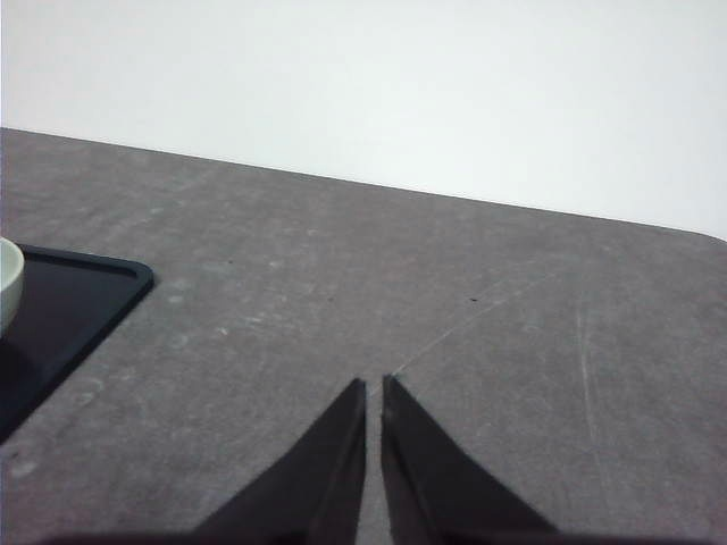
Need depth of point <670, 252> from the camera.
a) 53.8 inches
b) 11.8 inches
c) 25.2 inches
c
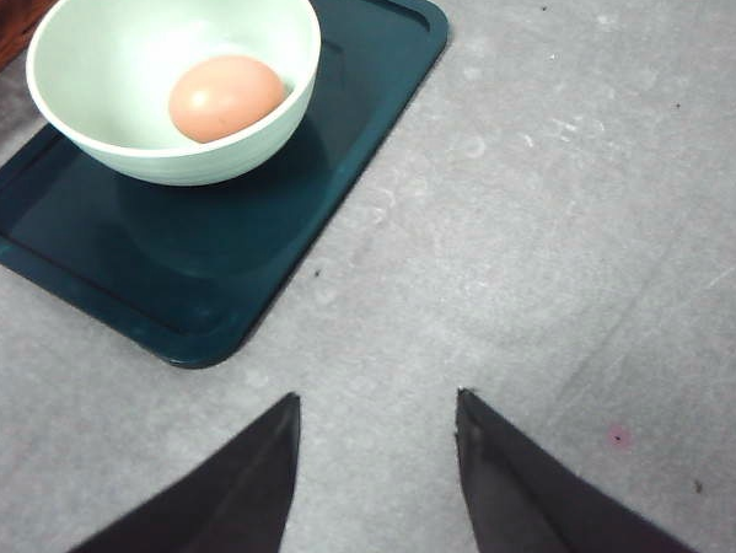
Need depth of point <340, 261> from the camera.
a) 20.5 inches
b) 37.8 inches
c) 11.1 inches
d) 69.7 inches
c
